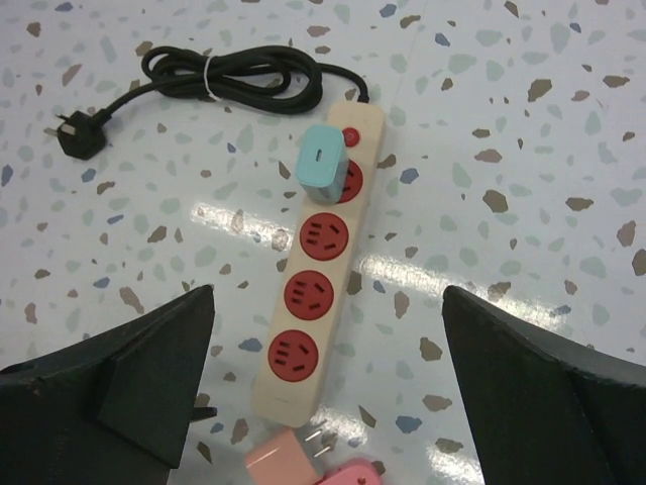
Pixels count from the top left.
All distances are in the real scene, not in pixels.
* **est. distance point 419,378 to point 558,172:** 19.5 cm.
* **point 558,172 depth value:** 31.1 cm.
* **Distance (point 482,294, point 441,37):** 22.4 cm.
